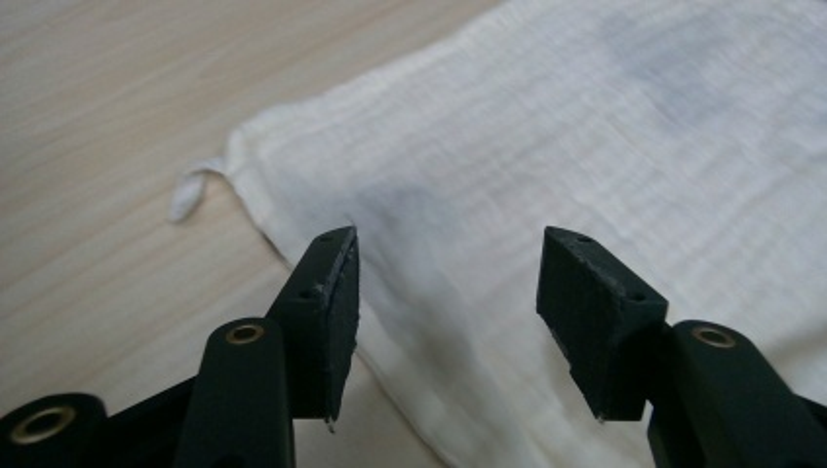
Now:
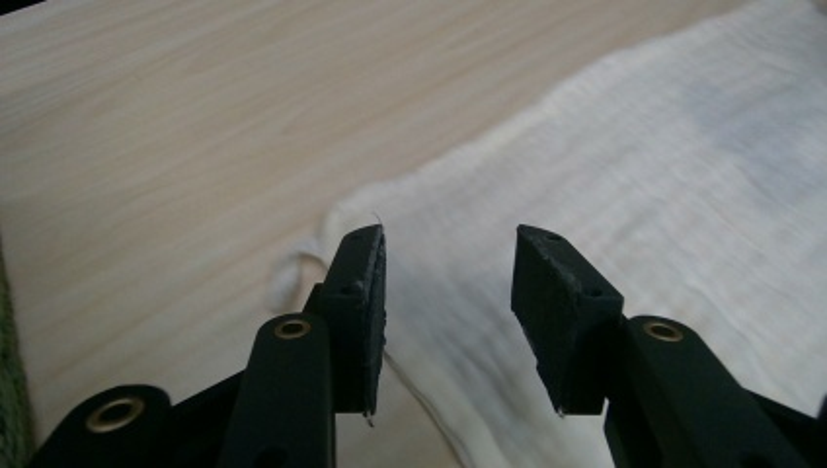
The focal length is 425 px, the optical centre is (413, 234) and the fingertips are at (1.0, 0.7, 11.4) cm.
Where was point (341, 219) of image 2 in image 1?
[244, 138]
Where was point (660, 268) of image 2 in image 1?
[554, 184]
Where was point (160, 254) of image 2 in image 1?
[72, 195]
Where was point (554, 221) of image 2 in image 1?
[455, 139]
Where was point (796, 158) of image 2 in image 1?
[701, 84]
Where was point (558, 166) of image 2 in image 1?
[466, 93]
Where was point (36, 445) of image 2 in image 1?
out of view
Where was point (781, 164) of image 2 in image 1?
[685, 89]
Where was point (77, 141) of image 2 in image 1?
out of view
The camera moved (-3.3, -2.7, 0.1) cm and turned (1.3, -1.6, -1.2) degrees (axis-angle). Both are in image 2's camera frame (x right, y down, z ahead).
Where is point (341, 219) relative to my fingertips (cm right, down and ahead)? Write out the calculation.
Same point in image 1: (244, 138)
Lens distortion: small
Without the rotation = (244, 138) rotated by (-1.3, 1.6, 1.2) degrees = (260, 146)
Parallax in x = 260 - 341 = -81 px
Pixels from centre = 260 - 413 = -153 px
Depth = (focal length * move right - pixels from centre * move ahead) / parallax = (425 * (-3.3) - (-153) * 0.1) / (-81) = (-1402.5 - (-15.3)) / (-81) = -1387.2 / (-81) = 17.1 cm
Right of the camera = (x - centre x) * depth / focal length = (341 - 413) * 17.1 / 425 = -2.9 cm
Down from the camera = (y - centre y) * depth / focal length = (219 - 234) * 17.1 / 425 = -0.6 cm
From the fingertips = (right, down, depth) - fingertips = (-2.9, -0.6, 17.1) - (1.0, 0.7, 11.4) = (-3.9, -1.3, 5.7) cm
Between the fingers? no
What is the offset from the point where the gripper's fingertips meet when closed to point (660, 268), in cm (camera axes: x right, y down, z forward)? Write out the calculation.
Same point in image 1: (554, 184)
Lens distortion: small
Without the rotation = (554, 184) rotated by (-1.3, 1.6, 1.2) degrees = (568, 196)
Parallax in x = 568 - 660 = -92 px
Pixels from centre = 568 - 413 = 155 px
Depth = (focal length * move right - pixels from centre * move ahead) / parallax = (425 * (-3.3) - 155 * 0.1) / (-92) = (-1402.5 - 15.5) / (-92) = -1418 / (-92) = 15.4 cm
Right of the camera = (x - centre x) * depth / focal length = (660 - 413) * 15.4 / 425 = 9.0 cm
Down from the camera = (y - centre y) * depth / focal length = (268 - 234) * 15.4 / 425 = 1.2 cm
From the fingertips = (right, down, depth) - fingertips = (9.0, 1.2, 15.4) - (1.0, 0.7, 11.4) = (8.0, 0.5, 4.0) cm
Between the fingers? no
